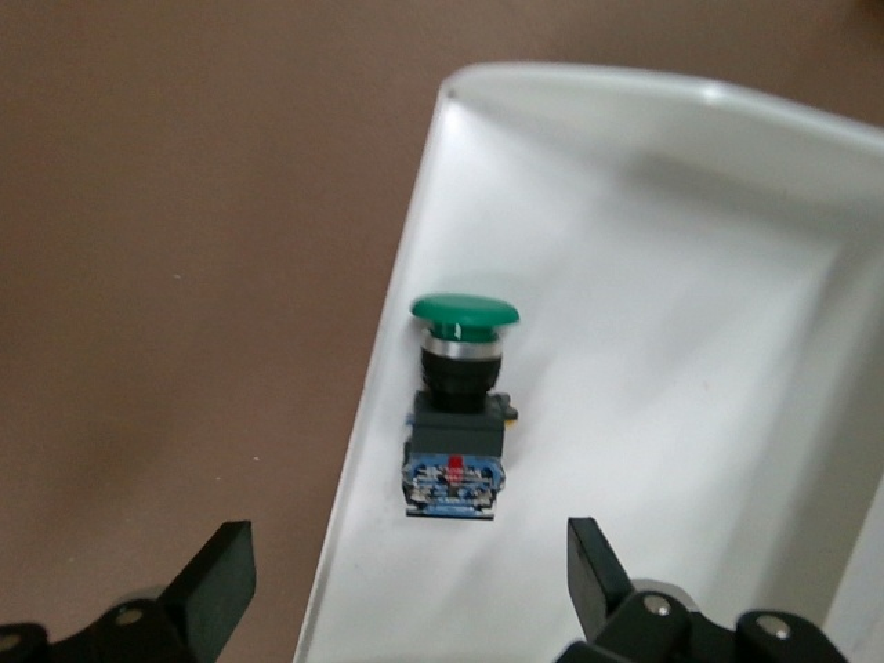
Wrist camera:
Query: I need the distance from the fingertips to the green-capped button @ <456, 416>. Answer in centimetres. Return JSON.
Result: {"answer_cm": 5.0}
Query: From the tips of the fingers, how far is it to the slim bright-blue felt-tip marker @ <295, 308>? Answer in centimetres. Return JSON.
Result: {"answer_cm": null}
